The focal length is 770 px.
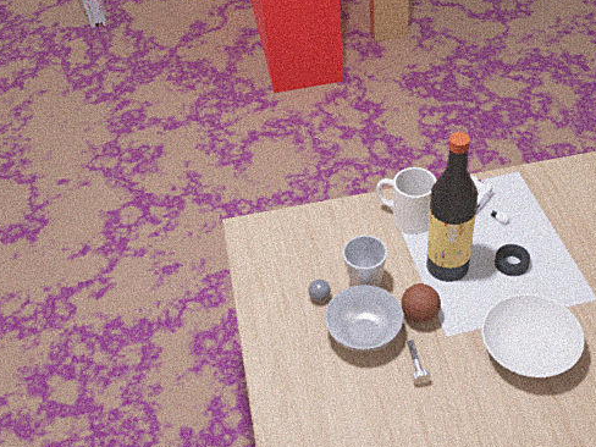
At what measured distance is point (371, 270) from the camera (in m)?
1.285

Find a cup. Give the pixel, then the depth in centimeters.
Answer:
(365, 257), 135.8 centimeters

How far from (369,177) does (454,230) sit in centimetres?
119.0

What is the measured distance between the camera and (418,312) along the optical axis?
49.52 inches

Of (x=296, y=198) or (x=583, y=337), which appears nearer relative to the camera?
(x=583, y=337)

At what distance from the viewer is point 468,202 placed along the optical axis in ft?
3.991

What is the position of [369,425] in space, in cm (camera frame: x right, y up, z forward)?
(11.0, -31.1, 118.3)

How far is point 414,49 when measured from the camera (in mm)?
2872

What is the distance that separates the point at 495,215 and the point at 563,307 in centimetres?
25.0

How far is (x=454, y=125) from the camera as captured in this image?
2568 mm

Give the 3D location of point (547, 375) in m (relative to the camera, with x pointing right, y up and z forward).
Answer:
(0.381, -0.231, 1.165)

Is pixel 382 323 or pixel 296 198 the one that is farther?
pixel 296 198

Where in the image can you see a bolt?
(419, 371)

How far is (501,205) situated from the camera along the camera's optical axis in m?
1.467

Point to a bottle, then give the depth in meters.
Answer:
(452, 215), 1.229 meters

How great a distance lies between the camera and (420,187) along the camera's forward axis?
1.442 m

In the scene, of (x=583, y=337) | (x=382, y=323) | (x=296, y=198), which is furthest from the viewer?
(x=296, y=198)

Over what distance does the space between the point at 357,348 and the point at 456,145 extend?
0.353 m

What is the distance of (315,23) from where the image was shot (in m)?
2.581

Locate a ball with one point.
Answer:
(420, 303)

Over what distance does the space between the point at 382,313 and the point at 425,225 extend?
0.211 meters
